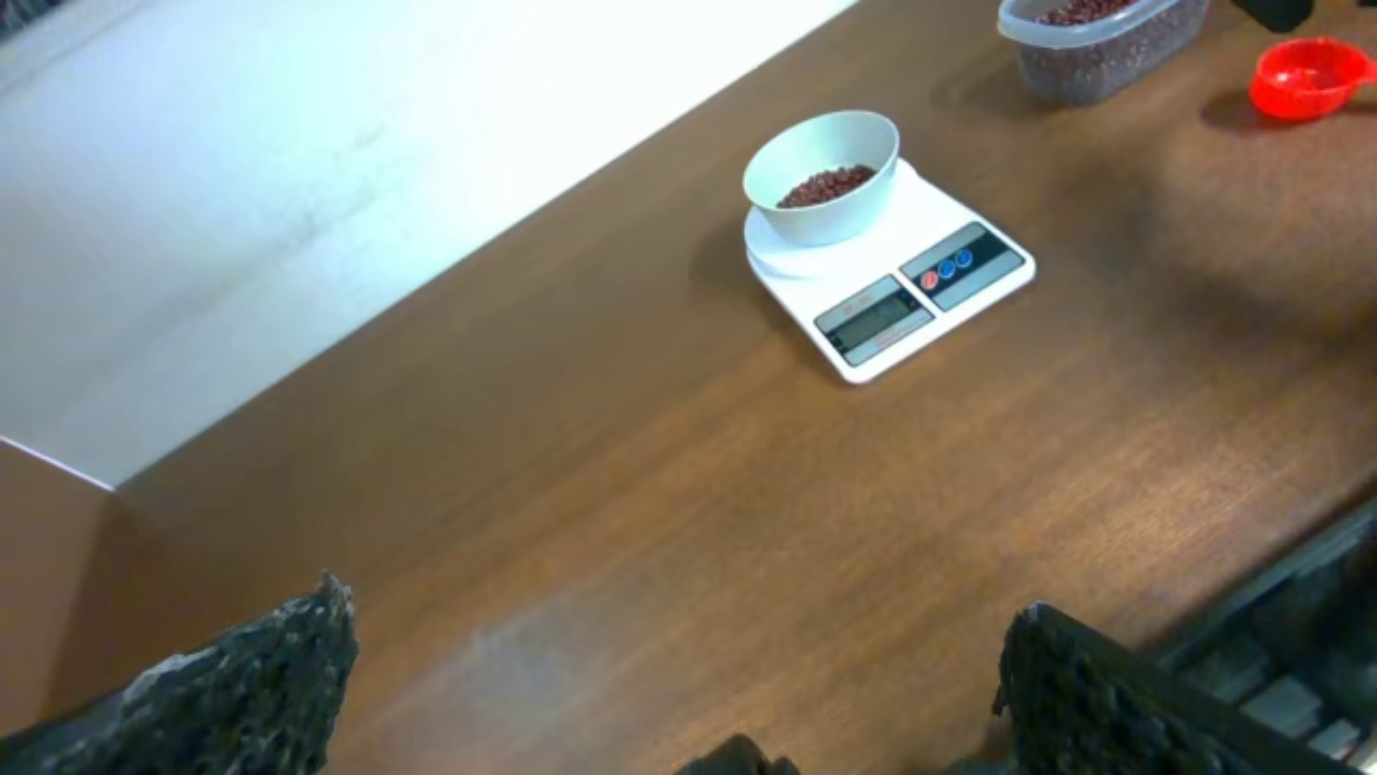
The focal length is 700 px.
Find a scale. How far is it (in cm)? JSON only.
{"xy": [876, 291], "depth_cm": 50.7}
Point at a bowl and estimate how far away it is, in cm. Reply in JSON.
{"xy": [848, 138], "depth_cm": 55.9}
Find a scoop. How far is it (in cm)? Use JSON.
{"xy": [1313, 74], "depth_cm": 48.2}
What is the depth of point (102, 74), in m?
0.621
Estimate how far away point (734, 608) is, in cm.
41.9
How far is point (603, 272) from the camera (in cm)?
70.4
